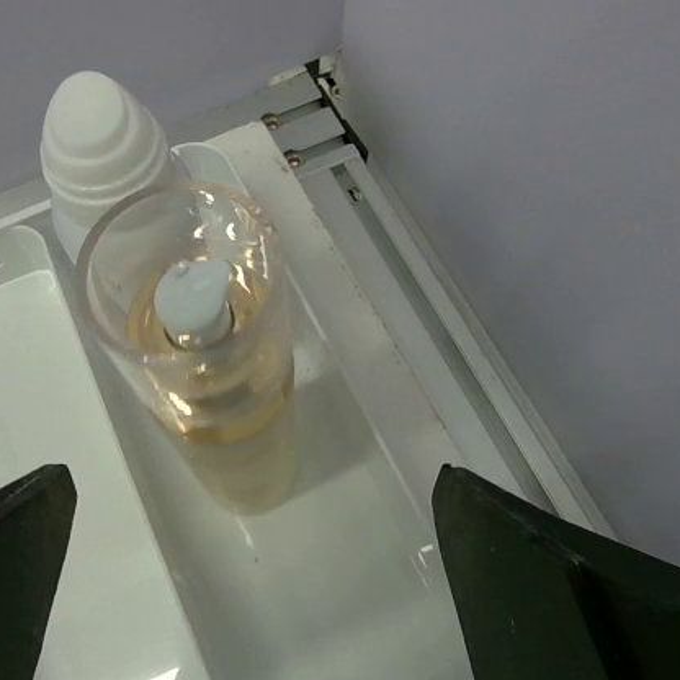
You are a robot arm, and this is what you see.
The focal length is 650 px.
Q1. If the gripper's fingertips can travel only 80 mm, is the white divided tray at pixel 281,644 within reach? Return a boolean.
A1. False

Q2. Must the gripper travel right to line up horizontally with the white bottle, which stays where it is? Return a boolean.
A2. False

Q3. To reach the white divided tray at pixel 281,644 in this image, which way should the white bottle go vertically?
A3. down

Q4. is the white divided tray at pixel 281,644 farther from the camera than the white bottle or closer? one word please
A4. farther

